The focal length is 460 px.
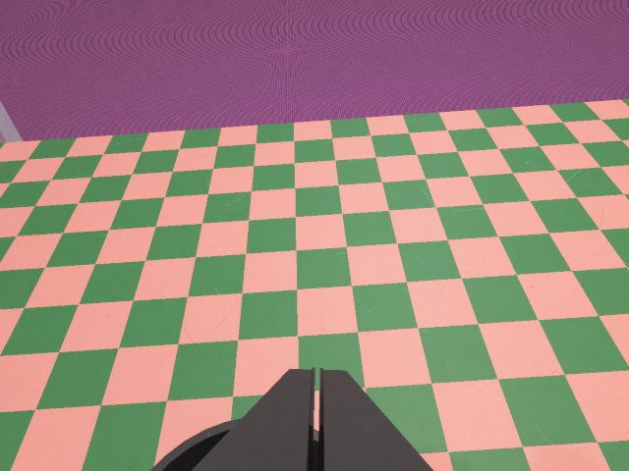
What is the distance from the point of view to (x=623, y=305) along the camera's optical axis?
29.9cm

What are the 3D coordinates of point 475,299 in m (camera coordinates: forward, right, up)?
(0.309, 0.108, -0.043)

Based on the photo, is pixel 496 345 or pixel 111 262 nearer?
pixel 496 345

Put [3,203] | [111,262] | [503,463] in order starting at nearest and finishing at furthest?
[503,463] < [111,262] < [3,203]

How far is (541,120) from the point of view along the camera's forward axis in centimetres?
46.7

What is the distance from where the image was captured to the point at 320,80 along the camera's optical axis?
2.57 meters

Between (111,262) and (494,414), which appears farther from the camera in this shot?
(111,262)

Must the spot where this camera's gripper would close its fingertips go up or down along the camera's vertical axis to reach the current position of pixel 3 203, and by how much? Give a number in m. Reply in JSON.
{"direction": "up", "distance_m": 0.065}

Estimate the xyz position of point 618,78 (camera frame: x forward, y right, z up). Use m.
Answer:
(2.397, 1.587, 0.818)

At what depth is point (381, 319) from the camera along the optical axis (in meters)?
0.30

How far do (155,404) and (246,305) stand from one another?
0.274ft

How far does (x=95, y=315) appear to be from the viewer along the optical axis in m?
0.32

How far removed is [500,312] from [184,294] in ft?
0.71

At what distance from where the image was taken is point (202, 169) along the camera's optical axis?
1.431ft

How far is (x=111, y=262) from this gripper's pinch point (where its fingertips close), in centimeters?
29.6

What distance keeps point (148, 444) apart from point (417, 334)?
16.9 cm

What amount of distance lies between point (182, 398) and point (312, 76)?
2555 millimetres

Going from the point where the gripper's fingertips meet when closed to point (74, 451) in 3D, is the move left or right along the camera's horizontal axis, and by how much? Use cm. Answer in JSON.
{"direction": "left", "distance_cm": 13.1}

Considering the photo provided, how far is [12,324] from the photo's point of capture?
315 millimetres

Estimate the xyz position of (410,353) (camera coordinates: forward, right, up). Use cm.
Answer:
(28.2, 5.9, -7.3)

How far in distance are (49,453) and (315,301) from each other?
17.5 centimetres

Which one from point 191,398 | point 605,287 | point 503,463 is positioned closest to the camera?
point 503,463

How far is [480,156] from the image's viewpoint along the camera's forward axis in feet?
1.40

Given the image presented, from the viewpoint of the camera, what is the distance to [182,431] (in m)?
0.26

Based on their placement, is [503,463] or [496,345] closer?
[503,463]

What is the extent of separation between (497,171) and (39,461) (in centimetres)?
39.4

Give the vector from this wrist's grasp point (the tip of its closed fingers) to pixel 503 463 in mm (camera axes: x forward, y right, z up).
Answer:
(132, 96, -80)
